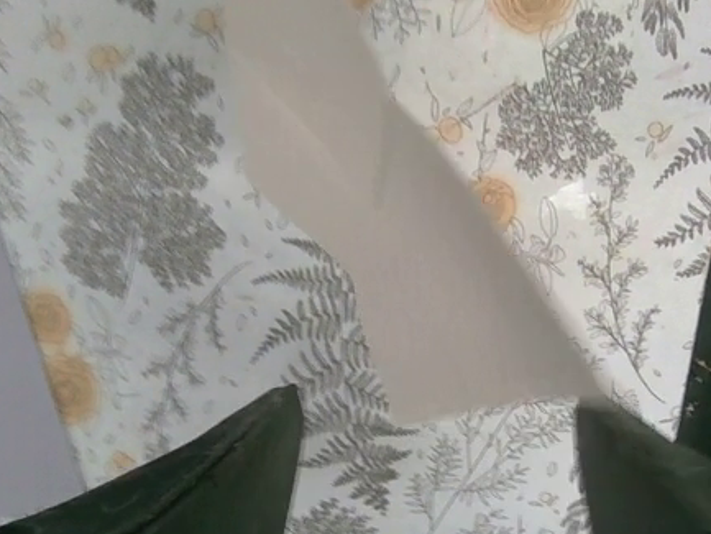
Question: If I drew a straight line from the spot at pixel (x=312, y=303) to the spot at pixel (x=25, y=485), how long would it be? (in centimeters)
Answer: 20.1 cm.

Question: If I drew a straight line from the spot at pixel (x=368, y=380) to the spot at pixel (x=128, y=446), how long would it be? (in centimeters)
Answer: 14.2 cm.

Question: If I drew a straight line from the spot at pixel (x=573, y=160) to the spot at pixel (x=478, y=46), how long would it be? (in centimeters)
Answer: 7.3 cm.

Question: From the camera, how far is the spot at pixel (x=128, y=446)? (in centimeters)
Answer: 40.8 cm.

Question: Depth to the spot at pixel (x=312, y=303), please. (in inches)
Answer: 15.0 in.

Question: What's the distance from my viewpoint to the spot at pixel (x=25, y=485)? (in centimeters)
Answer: 42.1 cm.

